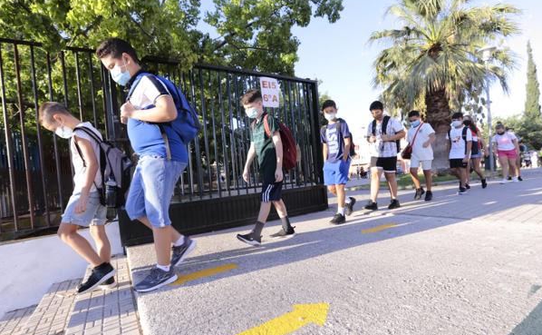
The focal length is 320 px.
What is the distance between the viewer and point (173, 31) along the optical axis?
5512 millimetres

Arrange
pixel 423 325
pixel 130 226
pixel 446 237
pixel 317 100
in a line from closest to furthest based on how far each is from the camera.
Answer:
1. pixel 423 325
2. pixel 446 237
3. pixel 130 226
4. pixel 317 100

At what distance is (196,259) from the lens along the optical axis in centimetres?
337

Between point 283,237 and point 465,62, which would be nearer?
point 283,237

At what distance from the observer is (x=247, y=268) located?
288 cm

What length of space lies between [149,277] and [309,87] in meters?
4.86

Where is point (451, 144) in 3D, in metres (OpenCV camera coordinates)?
(4.27, -0.54, 7.66)

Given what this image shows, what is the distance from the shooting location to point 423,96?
43.5 ft

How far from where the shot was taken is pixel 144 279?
2.59 m

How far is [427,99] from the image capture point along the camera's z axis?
44.5ft

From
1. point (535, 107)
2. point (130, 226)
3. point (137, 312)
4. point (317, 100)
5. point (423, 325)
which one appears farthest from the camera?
point (535, 107)

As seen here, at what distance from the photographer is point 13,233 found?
12.9ft

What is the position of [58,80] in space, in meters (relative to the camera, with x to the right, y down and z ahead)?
(-4.73, -1.94, 7.11)

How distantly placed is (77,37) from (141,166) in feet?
12.1

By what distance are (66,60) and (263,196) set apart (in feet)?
19.2

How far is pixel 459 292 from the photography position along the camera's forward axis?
2.11 meters

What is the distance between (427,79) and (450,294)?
12268 mm

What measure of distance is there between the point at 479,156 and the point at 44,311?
957cm

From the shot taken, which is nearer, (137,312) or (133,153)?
(137,312)

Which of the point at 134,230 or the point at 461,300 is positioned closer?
the point at 461,300

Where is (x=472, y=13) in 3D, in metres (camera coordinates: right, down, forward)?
(7.87, -6.02, 12.66)

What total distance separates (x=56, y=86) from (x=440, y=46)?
13.8 meters

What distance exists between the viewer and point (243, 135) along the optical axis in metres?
5.90
